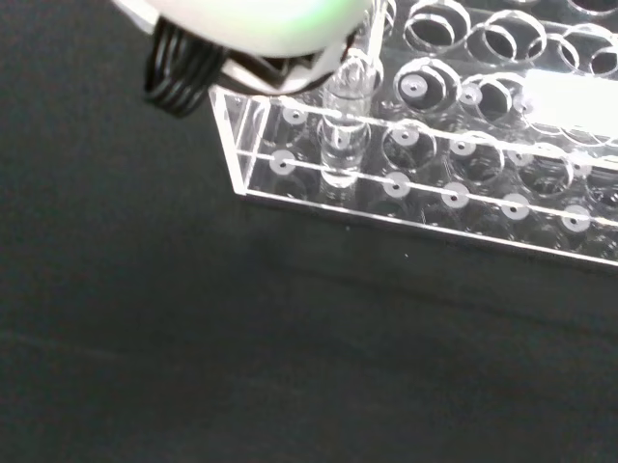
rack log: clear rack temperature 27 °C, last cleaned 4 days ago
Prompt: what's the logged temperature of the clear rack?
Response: 27 °C

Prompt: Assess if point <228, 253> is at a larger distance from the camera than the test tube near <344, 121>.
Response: yes

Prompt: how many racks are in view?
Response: There is one rack in view.

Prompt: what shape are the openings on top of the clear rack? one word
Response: Round

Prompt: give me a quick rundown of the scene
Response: A clear plastic rack with rows of round holes sits on a dark surface at the upper right, with a clear tube standing in it near its left end. Part of a white gripper with black ribbed parts comes in from the top. The rest of the dark surface is mostly empty.

